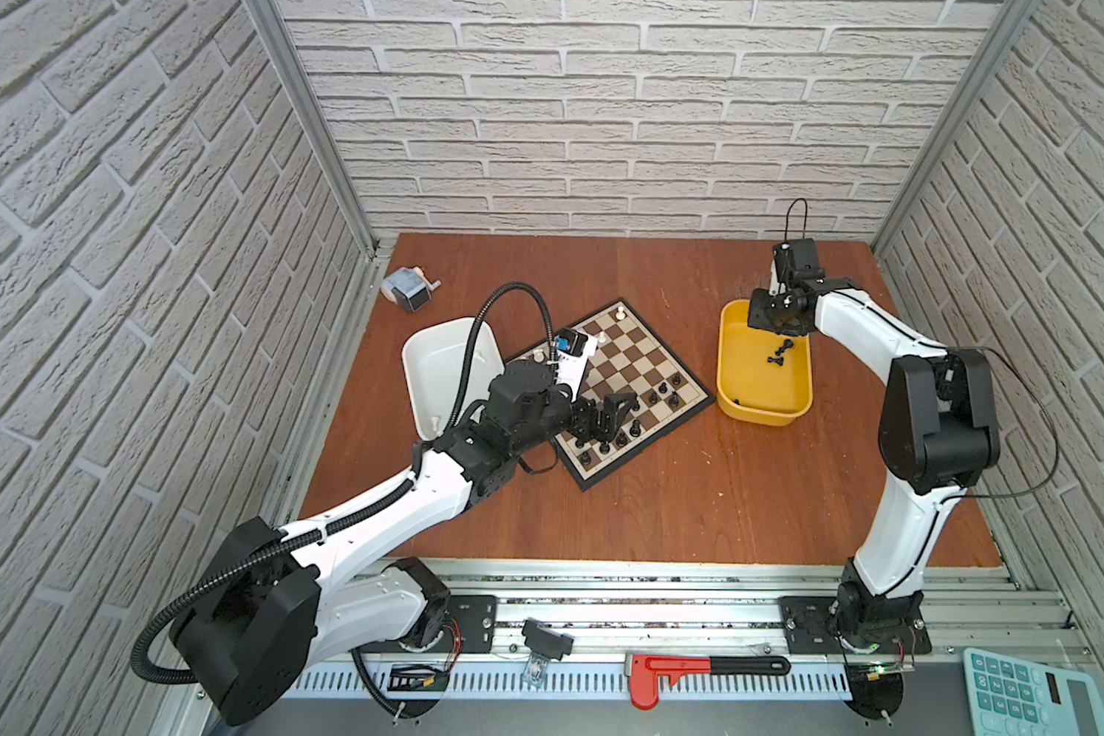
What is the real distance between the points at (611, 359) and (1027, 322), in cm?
68.5
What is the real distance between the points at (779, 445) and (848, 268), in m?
0.505
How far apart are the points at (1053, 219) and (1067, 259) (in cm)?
6.8
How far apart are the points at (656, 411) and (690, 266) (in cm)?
38.7
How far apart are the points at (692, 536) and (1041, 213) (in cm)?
73.7
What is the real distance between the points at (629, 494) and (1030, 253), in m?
0.747
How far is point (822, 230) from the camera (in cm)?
127.0
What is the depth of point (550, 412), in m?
0.694
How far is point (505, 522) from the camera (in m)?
0.849
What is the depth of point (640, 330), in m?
1.073
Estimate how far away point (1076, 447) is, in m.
0.759
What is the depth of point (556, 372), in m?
0.698
